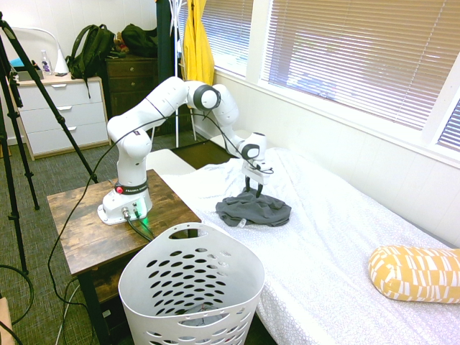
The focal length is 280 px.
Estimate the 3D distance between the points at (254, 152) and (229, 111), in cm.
26.6
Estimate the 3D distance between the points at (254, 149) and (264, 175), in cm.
15.2
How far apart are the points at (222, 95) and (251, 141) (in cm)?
30.9
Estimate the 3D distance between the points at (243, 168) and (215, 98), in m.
0.574
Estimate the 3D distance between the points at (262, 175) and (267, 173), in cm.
2.5
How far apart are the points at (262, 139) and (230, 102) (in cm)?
30.6
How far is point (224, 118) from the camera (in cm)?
123.0
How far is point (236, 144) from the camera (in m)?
1.407
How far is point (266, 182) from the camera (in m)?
1.456
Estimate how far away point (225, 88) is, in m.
1.174
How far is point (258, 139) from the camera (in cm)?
141.0
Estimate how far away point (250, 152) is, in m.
1.378
